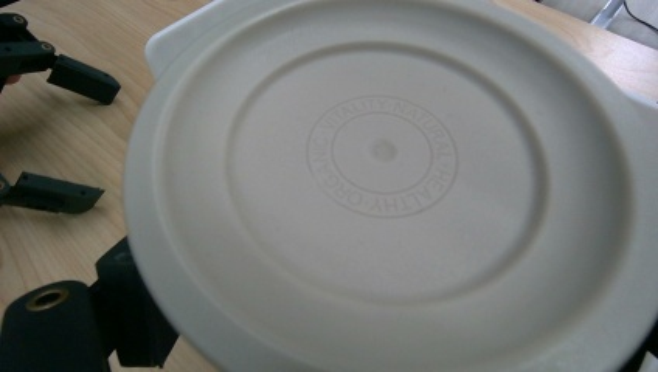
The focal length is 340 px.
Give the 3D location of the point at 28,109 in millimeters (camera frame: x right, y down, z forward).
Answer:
(-231, -59, 258)

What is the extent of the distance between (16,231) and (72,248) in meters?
0.039

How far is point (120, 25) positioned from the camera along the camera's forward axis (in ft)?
1.037

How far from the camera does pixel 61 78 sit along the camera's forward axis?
23.7cm

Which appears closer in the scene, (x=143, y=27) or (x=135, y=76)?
(x=135, y=76)

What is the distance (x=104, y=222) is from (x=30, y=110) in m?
0.127

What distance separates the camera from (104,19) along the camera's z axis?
1.053 ft

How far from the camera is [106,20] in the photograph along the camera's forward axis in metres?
0.319

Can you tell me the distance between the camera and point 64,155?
237mm

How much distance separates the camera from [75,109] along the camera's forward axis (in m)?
0.260

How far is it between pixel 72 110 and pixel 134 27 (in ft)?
0.358

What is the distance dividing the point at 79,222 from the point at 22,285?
4.3 cm

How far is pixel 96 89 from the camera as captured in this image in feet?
0.819

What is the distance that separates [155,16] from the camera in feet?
1.067

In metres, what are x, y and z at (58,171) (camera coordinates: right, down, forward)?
(-0.186, -0.010, 0.230)

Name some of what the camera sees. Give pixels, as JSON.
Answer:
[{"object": "plate", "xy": [388, 192]}]
